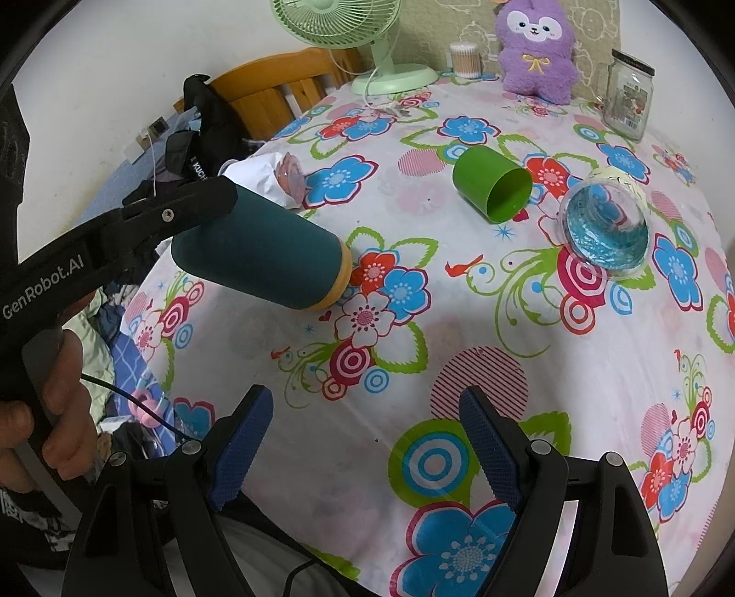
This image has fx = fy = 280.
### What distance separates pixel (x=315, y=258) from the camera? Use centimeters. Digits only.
16.2

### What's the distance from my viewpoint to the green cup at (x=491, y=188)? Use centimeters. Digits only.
17.4

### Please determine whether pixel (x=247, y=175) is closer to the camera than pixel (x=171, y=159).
Yes.

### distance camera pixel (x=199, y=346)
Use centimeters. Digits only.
23.3

